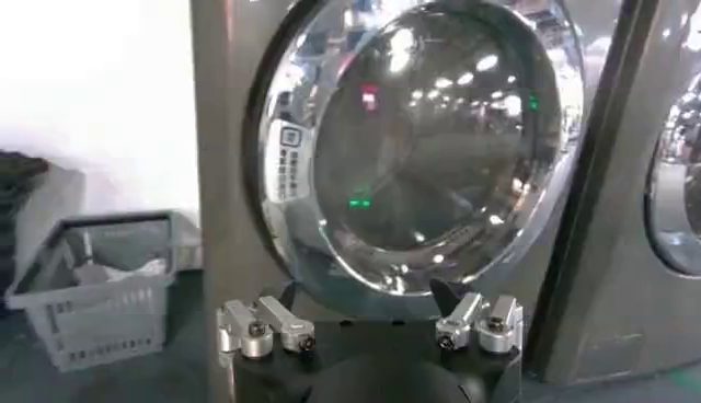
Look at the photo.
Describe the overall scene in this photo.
A large grey front-loading laundry machine with a round, shiny door fills the middle of the view, and part of a similar machine is visible on the right. A grey plastic basket with some light-coloured material inside sits on the floor at the left, near a white wall. The dark gripper with silver metal parts shows at the bottom edge.
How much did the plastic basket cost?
The photo can't show what the basket cost, so I can't tell.
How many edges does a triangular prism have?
Nine edges
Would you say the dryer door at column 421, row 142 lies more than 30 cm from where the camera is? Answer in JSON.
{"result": true}
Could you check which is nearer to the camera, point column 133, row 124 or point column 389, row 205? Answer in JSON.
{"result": "point column 389, row 205"}
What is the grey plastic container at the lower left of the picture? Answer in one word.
Basket
